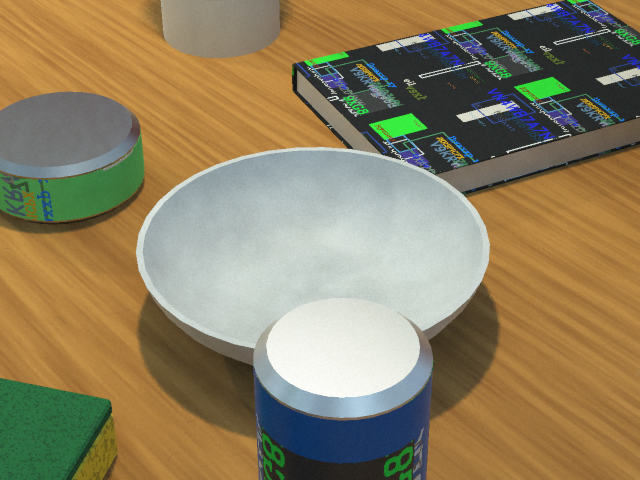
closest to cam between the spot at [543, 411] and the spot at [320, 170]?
The spot at [543, 411].
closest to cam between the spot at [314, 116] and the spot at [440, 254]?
The spot at [440, 254].
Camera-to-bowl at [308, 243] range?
Approx. 641 mm.
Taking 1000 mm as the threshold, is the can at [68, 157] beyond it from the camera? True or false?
False.
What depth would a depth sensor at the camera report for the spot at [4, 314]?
Approx. 605 mm.
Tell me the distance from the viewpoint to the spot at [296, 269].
Approx. 625 mm.
